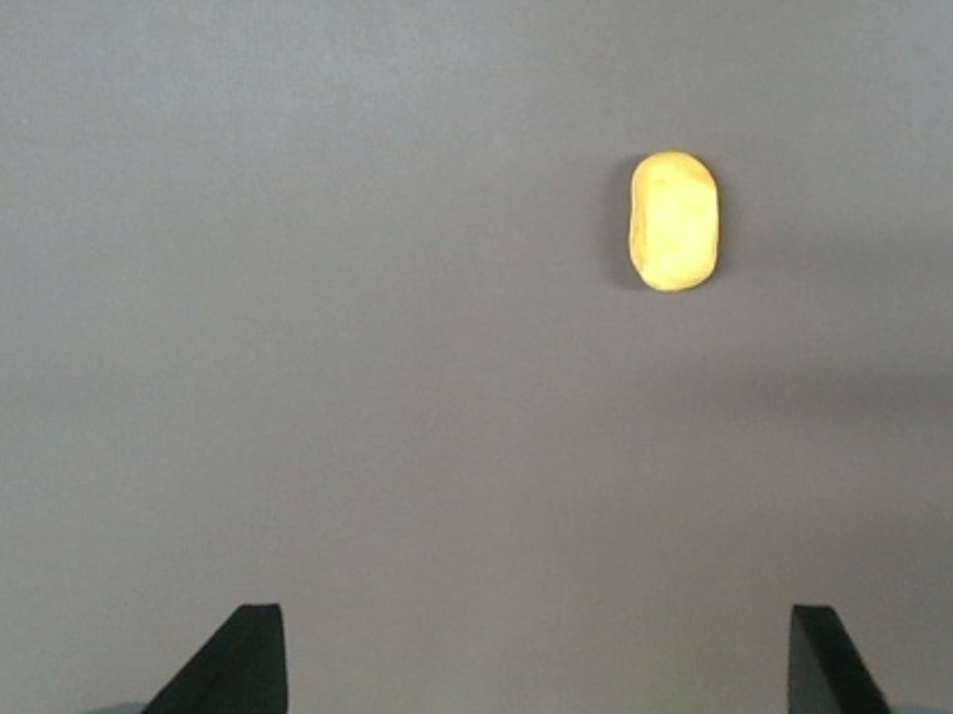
<question>the yellow potato at pixel column 671, row 186, width
A rough figure will do. Spell it out.</question>
<answer>Six centimetres.</answer>
<question>What's the real length of the yellow potato at pixel column 671, row 186, longest dimension? A rough figure will do. Spell it out.</question>
<answer>Nine centimetres.</answer>
